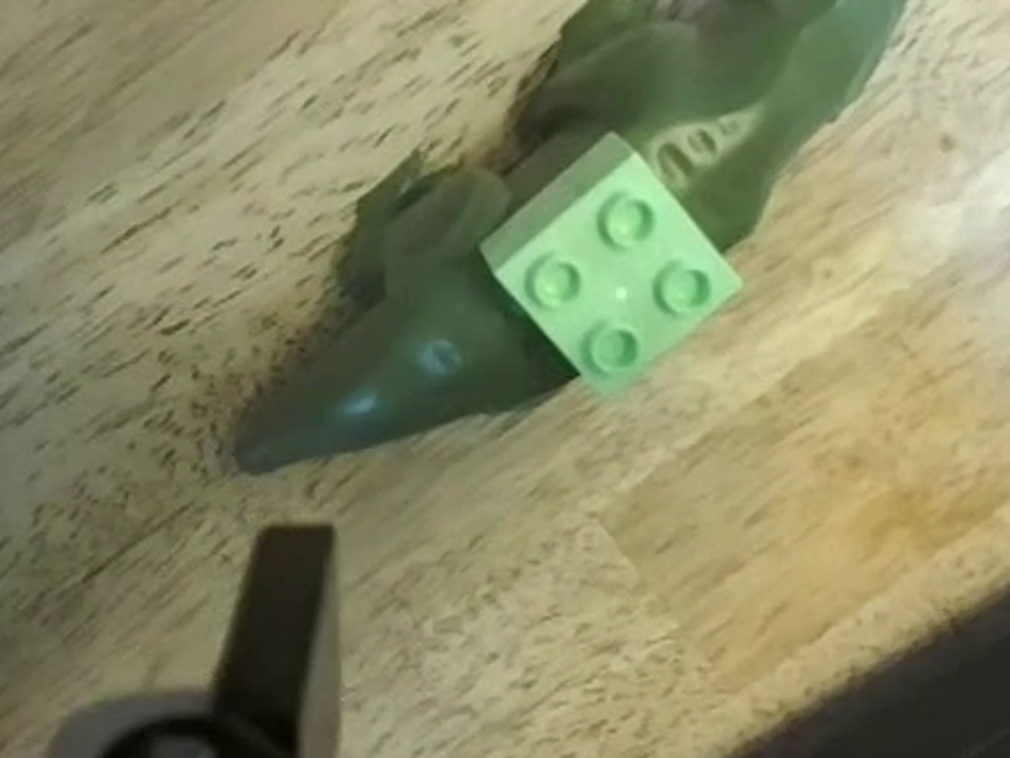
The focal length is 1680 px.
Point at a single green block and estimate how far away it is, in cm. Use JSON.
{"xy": [614, 262], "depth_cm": 28.8}
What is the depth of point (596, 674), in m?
0.404
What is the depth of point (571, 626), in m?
0.398
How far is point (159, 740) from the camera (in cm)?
11.5
